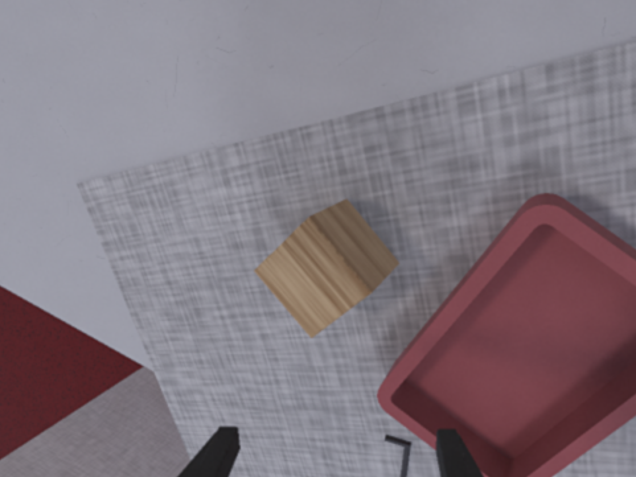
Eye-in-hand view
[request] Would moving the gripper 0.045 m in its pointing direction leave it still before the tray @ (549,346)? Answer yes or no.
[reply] Yes.
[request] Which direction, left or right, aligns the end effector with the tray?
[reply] Right.
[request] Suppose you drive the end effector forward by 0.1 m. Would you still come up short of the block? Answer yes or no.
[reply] No.
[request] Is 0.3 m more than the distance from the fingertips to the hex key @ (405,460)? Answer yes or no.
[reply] Yes.
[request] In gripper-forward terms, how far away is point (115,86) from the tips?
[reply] 0.154 m.
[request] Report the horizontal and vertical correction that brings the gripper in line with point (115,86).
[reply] Left by 0.131 m, then up by 0.115 m.
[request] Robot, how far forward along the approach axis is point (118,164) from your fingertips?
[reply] 0.160 m.
